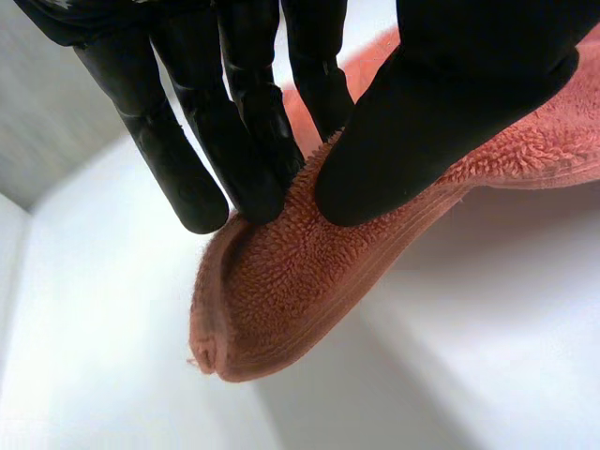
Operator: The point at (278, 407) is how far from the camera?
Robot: 8.3 inches, roughly.
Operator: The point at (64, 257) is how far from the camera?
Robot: 18.3 inches, roughly.
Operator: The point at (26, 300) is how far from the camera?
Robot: 17.3 inches, roughly.
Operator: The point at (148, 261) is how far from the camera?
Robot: 14.5 inches, roughly.
